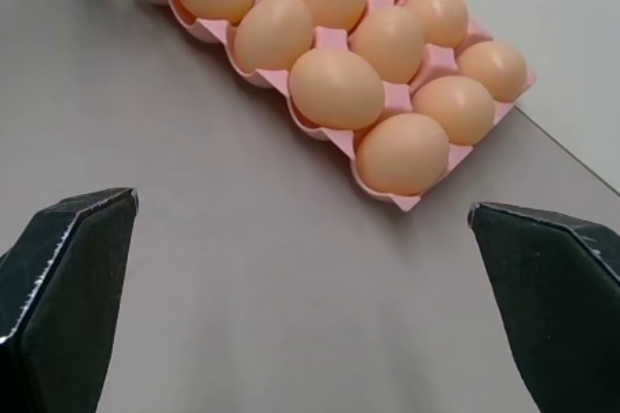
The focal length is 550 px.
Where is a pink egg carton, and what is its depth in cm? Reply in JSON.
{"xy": [440, 61], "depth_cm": 29.8}
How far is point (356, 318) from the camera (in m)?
0.249
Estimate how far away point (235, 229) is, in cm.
26.5
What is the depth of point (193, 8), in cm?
29.8
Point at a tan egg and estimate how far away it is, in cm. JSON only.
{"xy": [403, 153], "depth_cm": 25.8}
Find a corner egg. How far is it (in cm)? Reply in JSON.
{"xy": [458, 102], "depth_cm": 27.6}
